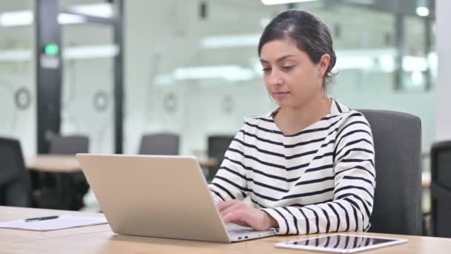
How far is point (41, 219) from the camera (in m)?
2.020
